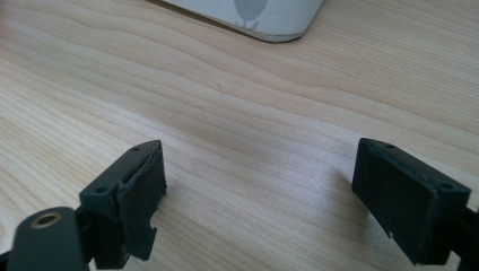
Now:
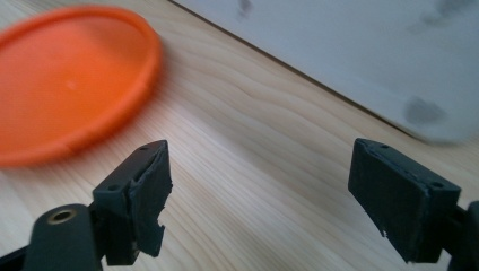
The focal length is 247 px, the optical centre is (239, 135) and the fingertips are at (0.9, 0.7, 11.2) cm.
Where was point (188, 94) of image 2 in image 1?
[7, 32]
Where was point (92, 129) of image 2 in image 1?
out of view
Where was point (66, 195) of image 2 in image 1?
out of view
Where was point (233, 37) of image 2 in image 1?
out of view
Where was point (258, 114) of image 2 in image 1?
[94, 42]
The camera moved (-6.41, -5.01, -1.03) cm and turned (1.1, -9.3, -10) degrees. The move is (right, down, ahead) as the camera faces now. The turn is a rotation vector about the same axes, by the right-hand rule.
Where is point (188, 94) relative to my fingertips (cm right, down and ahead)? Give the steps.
Match in image 1: (7, 32)
Lens distortion: small
Without the rotation = (7, 32) rotated by (-1.1, 9.3, 10) degrees = (92, 18)
Disparity in x = 92 - 188 = -96 px
Pixels from centre = 92 - 239 = -147 px
Depth = (focal length * move right - pixels from centre * move ahead) / disparity = (247 * (-6.41) - (-147) * (-1.03)) / (-96) = (-1583.27 - 151.41) / (-96) = -1734.68 / (-96) = 18.1 cm
Right of the camera = (x - centre x) * depth / focal length = (188 - 239) * 18.1 / 247 = -3.7 cm
Down from the camera = (y - centre y) * depth / focal length = (94 - 135) * 18.1 / 247 = -3.0 cm
Offset = (right, down, depth) - fingertips = (-3.7, -3.0, 18.1) - (0.9, 0.7, 11.2) = (-4.6, -3.7, 6.9) cm
Between the fingers? no
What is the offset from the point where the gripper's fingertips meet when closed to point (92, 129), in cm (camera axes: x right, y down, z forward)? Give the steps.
Match in image 1: out of view, so can't triangulate
Depth ~ 14.3 cm
Right of the camera = (x - centre x) * depth / focal length = (92 - 239) * 14.3 / 247 = -8.5 cm
Down from the camera = (y - centre y) * depth / focal length = (129 - 135) * 14.3 / 247 = -0.3 cm
Offset = (right, down, depth) - fingertips = (-8.5, -0.3, 14.3) - (0.9, 0.7, 11.2) = (-9.4, -1.0, 3.1) cm
Between the fingers? no
